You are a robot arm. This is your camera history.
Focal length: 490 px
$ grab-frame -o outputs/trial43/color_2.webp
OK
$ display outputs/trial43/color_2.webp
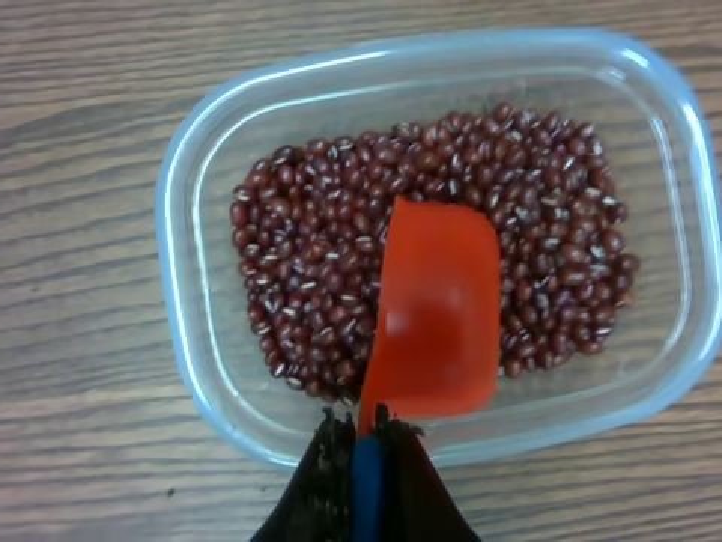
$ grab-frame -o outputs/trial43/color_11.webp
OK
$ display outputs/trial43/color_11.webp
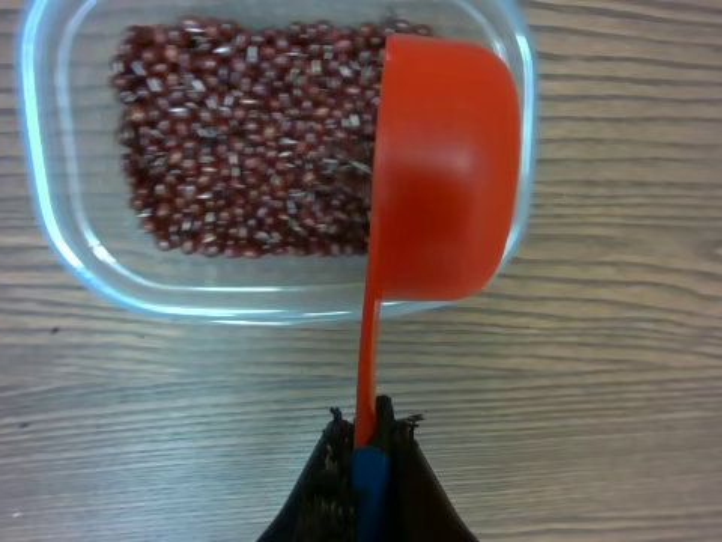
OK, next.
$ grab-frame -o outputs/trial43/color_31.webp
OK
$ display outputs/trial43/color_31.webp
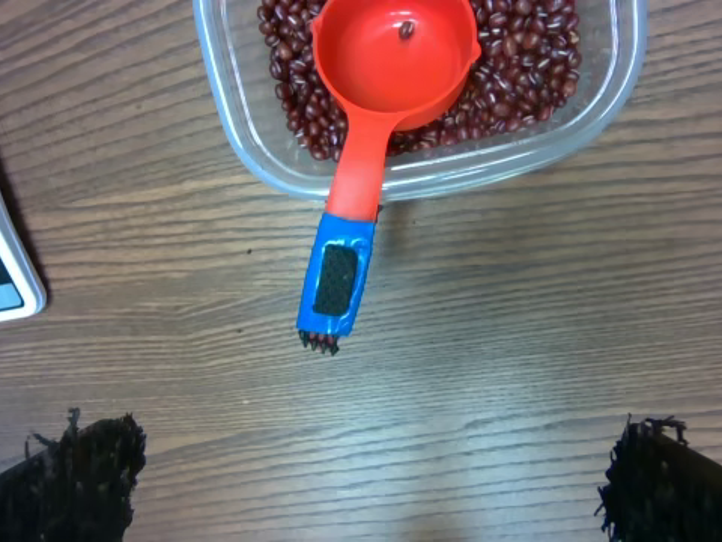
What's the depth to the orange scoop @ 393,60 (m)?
0.197 meters
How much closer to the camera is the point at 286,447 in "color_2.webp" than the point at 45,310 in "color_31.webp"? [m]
0.195 meters
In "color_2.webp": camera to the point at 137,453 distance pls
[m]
0.206 meters
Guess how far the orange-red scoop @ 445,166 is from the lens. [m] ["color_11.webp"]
0.090 meters
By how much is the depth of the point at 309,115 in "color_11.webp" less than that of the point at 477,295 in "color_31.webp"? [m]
0.078 meters
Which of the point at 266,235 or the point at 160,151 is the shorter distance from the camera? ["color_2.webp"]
the point at 266,235
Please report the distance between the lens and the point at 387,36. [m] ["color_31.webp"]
0.198 meters
